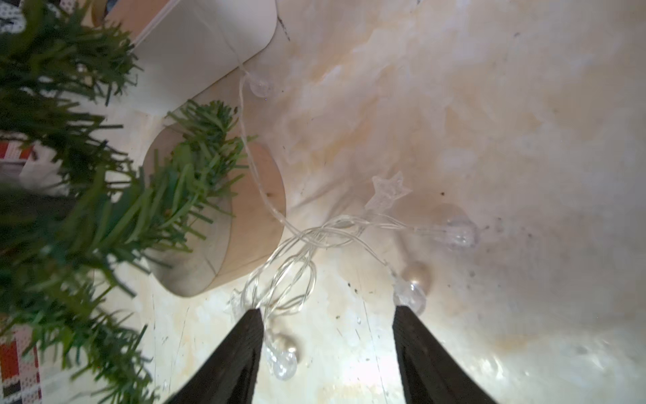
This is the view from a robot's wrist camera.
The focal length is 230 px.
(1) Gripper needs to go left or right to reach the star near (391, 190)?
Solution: Right
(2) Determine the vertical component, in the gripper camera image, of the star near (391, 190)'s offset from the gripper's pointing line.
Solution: Up by 1.2 inches
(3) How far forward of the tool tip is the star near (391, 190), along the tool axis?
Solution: 2.4 inches
